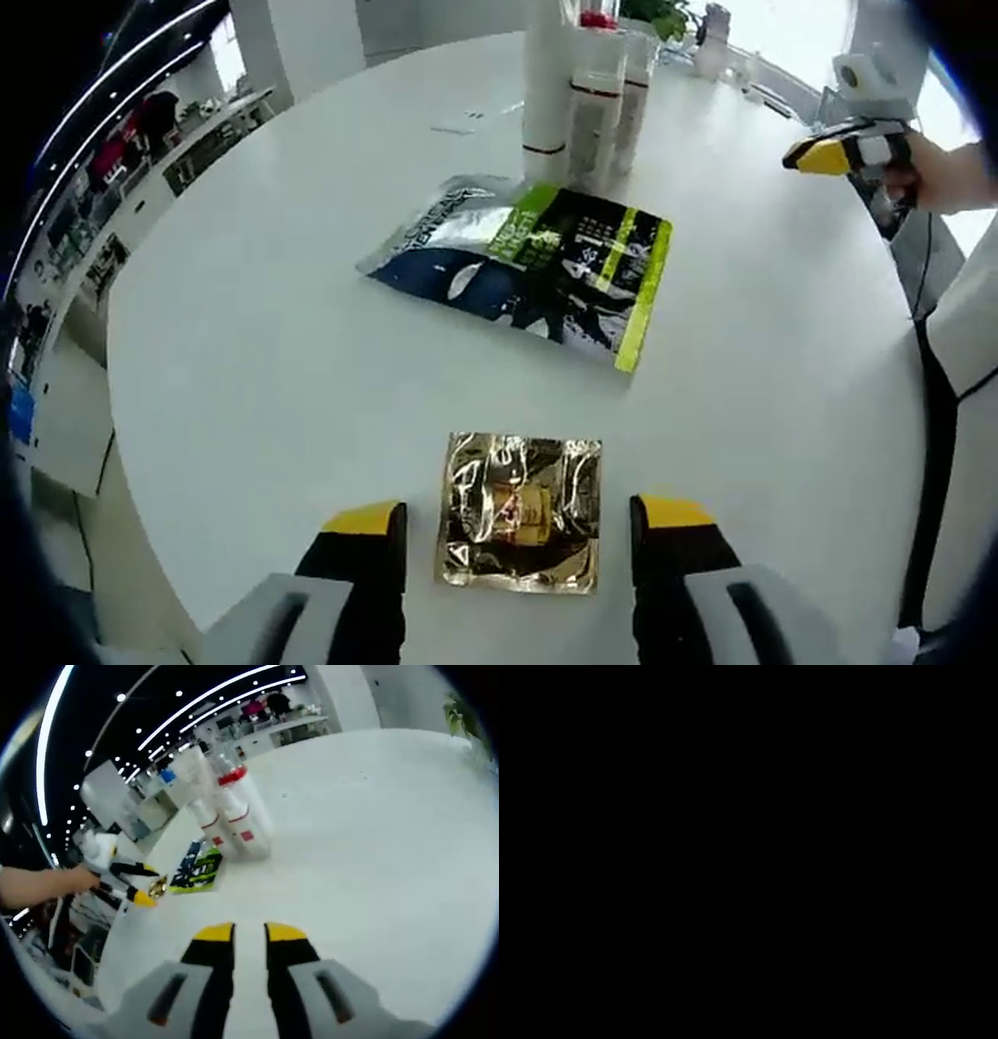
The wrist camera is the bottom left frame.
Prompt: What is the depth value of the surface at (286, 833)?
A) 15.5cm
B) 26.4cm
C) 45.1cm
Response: B

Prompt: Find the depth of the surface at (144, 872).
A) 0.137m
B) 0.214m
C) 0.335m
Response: C

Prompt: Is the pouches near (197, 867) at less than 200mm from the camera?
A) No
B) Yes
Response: A

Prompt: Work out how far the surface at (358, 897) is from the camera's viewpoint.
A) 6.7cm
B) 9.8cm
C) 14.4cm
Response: C

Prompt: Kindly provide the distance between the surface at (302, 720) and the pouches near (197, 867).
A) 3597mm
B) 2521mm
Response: B

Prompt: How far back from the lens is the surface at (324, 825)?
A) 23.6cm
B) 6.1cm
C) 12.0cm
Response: A

